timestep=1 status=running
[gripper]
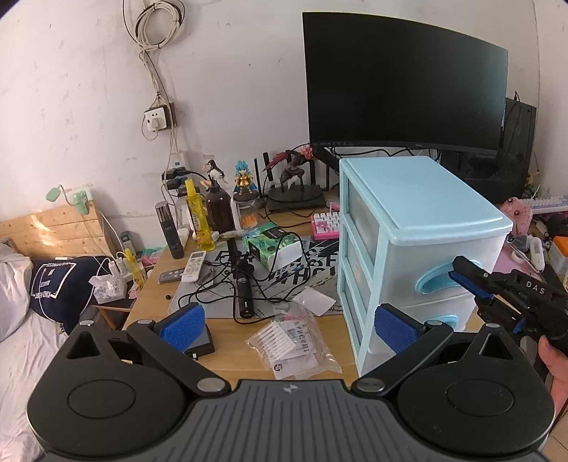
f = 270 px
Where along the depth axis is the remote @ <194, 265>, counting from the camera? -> approximately 626 mm
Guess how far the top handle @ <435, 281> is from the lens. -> approximately 240 mm
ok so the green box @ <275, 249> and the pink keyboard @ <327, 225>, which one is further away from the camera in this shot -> the pink keyboard
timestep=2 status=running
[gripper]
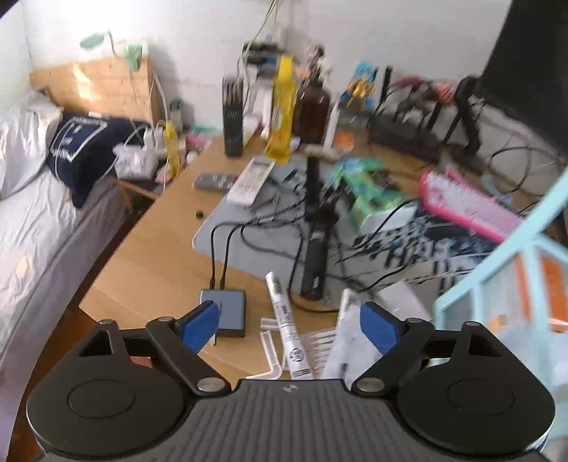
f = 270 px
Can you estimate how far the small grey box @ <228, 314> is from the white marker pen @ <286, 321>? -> approximately 66 mm
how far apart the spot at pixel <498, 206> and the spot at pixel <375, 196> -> approximately 352 mm
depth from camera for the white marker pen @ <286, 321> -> approximately 297 mm
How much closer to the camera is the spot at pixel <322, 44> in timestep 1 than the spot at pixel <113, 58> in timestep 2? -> 263 mm
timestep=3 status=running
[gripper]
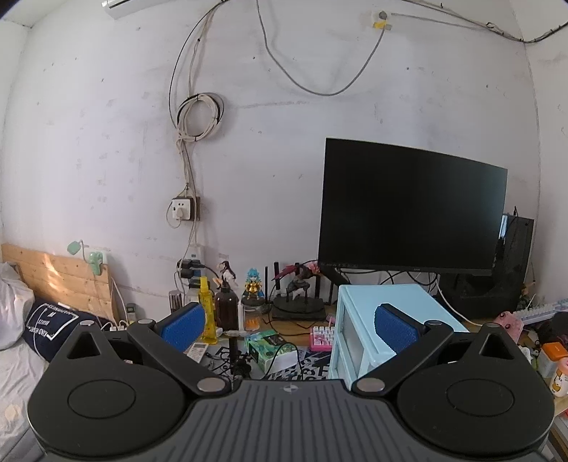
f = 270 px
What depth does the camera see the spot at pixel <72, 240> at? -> approximately 1101 mm
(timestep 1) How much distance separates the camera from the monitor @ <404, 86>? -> approximately 522 mm
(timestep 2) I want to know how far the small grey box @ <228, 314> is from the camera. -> approximately 285 mm
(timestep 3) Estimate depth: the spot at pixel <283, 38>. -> approximately 862 mm
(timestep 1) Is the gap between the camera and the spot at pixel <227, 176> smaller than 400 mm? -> no
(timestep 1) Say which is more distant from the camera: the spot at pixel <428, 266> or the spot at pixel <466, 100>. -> the spot at pixel <466, 100>
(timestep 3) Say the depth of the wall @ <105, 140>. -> approximately 997 mm
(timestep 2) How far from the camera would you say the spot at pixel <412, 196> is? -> approximately 477 mm
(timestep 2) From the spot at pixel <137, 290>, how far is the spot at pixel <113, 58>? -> approximately 1010 mm
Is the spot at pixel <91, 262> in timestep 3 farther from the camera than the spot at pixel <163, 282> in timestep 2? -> yes
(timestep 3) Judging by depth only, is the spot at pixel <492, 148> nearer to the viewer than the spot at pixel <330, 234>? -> no
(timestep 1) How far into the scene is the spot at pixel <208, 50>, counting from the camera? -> approximately 721 mm
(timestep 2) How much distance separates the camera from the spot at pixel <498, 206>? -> approximately 462 mm
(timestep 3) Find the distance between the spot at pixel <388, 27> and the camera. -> approximately 806 mm
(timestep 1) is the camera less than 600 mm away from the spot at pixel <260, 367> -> yes
